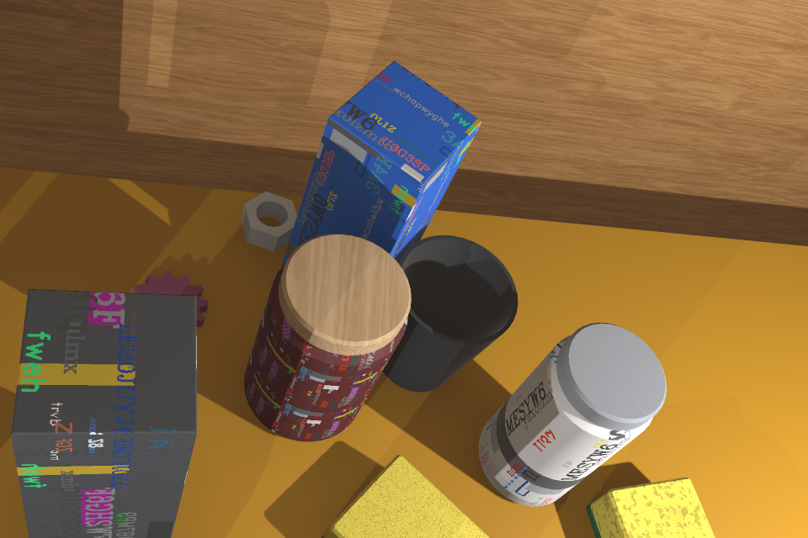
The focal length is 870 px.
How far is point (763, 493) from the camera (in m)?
0.69
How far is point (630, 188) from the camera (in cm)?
103.7
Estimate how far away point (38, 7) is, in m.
0.73
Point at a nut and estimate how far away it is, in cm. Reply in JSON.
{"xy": [272, 210], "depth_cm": 68.9}
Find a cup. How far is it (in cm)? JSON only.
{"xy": [453, 307], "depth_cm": 65.3}
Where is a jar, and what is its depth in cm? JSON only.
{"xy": [572, 414], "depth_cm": 52.0}
